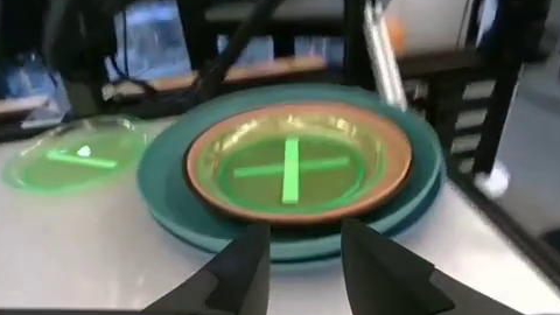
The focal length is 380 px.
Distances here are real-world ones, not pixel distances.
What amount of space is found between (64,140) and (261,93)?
255 mm

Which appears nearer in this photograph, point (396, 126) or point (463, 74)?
point (396, 126)

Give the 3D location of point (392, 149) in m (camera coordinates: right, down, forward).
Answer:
(0.093, -0.006, 0.317)

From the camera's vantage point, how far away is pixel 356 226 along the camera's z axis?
10.0 centimetres

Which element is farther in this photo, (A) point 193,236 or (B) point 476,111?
(B) point 476,111

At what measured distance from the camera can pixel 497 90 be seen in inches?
21.41

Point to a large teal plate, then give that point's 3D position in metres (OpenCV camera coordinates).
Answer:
[163, 182], at (-0.097, 0.021, 0.311)

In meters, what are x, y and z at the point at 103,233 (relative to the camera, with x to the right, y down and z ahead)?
(-0.151, 0.065, 0.316)

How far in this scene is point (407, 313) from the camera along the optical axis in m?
0.065

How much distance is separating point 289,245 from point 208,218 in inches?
2.85

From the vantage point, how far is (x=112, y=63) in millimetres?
481

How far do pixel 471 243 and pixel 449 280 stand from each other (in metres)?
0.239

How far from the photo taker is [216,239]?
0.258 m

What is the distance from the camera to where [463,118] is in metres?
0.554

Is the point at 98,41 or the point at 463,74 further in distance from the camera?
the point at 463,74

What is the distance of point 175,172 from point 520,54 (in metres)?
0.492

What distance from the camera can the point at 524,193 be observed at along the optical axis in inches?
56.64

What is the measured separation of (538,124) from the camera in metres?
1.891
